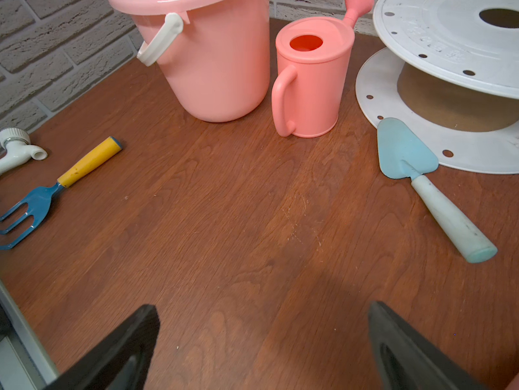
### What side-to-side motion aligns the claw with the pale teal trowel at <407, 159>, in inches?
7.4 in right

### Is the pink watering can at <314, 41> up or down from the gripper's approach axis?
up

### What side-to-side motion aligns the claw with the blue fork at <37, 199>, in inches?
14.0 in left

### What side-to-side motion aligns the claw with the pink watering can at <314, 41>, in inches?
2.3 in right

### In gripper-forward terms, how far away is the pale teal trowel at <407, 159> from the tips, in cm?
21.9 cm

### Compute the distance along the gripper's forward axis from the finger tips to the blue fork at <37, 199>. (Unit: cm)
23.2 cm

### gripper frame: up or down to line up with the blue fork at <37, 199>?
down

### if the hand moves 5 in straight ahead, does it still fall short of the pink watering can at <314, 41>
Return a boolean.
true

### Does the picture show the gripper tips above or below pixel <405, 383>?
above

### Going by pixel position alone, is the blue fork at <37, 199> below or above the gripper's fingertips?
above

